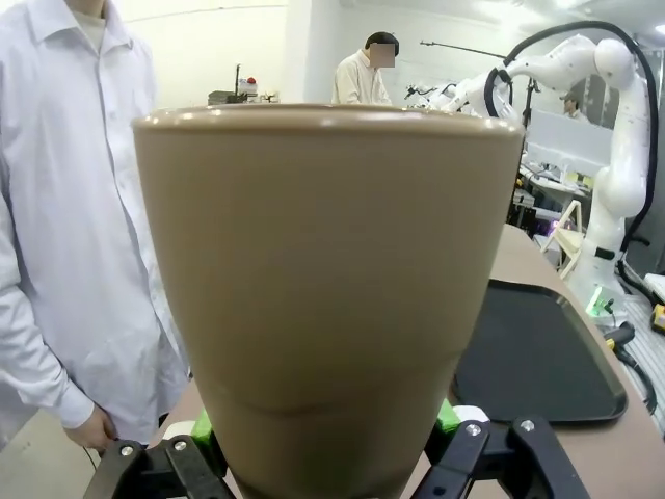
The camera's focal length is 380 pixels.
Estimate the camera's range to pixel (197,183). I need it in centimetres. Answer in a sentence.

Pixel (197,183) appears at a camera distance of 5.8 cm.

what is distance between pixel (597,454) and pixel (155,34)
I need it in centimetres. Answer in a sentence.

The straight-line distance between pixel (597,454) and pixel (155,34) is 493.7 cm.

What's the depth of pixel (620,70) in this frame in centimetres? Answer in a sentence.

The distance between the lens and pixel (620,70) is 57.7 cm.

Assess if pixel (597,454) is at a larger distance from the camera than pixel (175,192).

yes

